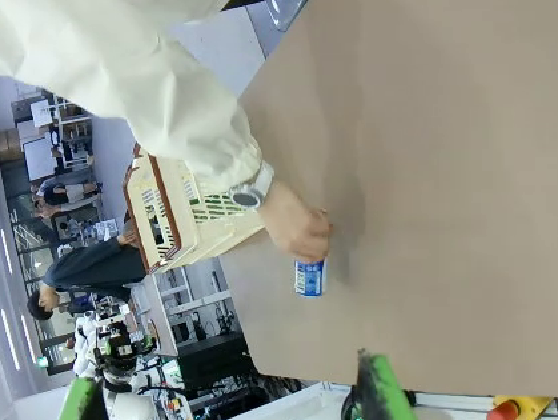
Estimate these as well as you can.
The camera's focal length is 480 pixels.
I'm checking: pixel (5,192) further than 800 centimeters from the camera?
no
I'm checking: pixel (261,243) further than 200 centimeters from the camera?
no
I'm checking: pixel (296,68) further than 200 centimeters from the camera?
no
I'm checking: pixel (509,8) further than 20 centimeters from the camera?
yes
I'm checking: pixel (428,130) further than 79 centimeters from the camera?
no
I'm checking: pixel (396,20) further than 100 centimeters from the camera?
no
